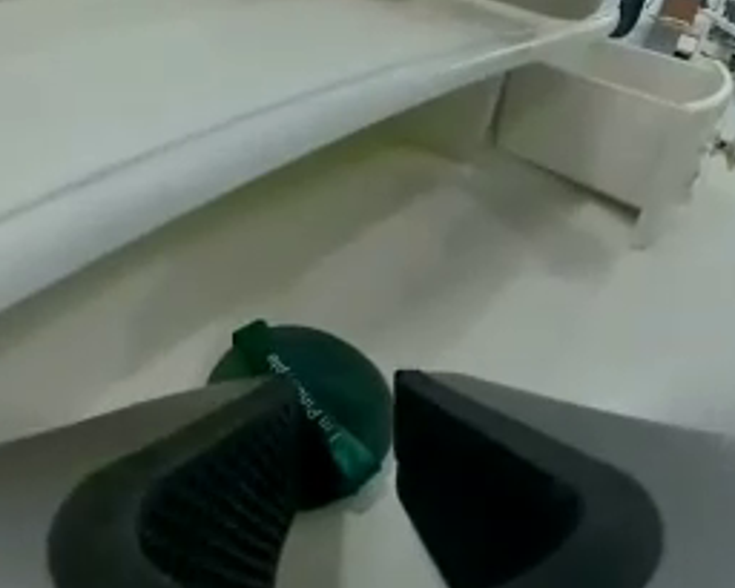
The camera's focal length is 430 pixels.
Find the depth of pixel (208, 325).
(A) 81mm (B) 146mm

B

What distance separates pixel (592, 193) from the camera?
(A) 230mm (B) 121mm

A

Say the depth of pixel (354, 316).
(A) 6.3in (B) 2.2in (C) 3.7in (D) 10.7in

A

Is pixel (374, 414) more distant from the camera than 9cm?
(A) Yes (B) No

A

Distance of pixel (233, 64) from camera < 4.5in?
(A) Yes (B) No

A

